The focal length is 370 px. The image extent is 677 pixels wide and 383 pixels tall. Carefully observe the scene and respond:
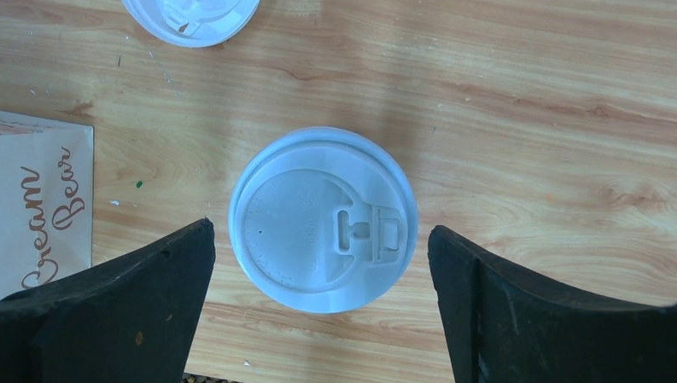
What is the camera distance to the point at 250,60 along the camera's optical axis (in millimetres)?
248

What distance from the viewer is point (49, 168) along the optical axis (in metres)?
0.227

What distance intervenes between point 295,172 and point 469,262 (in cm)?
8.3

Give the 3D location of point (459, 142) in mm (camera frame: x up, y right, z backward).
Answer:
(34, 84, -254)

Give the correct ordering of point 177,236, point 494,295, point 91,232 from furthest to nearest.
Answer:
point 91,232 > point 177,236 > point 494,295

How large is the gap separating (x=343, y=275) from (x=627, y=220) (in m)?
0.226

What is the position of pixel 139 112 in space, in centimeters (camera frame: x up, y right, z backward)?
(5.7, -14.3, -25.9)

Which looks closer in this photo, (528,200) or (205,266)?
(205,266)

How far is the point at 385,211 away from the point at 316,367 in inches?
7.74

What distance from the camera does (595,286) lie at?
0.896ft

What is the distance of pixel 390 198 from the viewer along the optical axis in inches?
6.18

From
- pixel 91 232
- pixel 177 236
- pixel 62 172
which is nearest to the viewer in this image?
pixel 177 236

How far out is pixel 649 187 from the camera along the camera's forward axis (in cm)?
25.6

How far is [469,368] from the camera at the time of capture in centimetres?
10.2

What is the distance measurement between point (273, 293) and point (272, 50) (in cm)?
16.2

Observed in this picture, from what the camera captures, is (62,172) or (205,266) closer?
(205,266)

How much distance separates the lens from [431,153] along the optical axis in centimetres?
25.7

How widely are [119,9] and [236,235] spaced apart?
193 mm

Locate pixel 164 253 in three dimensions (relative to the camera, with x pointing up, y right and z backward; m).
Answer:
(-0.018, -0.051, -0.107)

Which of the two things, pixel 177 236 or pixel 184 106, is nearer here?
pixel 177 236

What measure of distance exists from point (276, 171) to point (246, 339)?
193 mm

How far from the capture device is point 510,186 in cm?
26.0

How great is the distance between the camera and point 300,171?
6.25 inches
